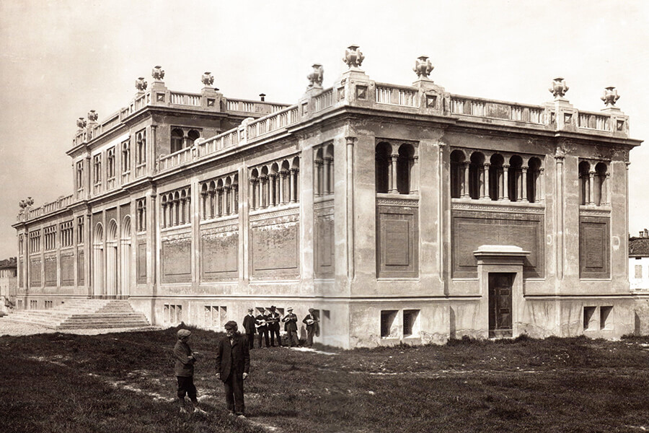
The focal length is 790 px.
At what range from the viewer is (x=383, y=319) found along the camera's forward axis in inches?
1132

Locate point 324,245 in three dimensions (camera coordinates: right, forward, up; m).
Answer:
(-0.01, 29.81, -1.10)

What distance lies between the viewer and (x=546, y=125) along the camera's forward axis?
108ft

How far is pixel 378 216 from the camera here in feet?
95.1

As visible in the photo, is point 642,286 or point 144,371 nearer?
point 144,371

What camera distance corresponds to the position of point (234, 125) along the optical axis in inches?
1885

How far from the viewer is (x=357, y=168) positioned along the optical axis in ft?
93.1

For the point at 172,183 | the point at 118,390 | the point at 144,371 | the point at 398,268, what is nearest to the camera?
the point at 118,390

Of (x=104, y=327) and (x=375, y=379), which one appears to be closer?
(x=375, y=379)

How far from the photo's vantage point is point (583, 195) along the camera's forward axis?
3453cm

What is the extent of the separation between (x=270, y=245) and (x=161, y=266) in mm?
13542

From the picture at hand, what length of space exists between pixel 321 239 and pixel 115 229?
2858 centimetres

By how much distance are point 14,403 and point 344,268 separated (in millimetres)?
13413

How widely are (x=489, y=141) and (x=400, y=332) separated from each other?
28.8ft

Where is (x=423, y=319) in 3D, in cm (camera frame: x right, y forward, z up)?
(368, 2928, -381)

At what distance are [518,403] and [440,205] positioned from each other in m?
13.8

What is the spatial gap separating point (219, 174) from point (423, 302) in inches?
550

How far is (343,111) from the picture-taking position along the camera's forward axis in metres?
28.0

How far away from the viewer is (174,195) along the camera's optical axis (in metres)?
44.3

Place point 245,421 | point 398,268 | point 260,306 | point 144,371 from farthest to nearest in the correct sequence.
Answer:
point 260,306, point 398,268, point 144,371, point 245,421

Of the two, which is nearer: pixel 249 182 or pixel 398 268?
pixel 398 268

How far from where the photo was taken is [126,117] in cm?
4969

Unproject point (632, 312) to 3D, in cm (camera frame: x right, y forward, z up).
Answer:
(1347, 3459, -419)
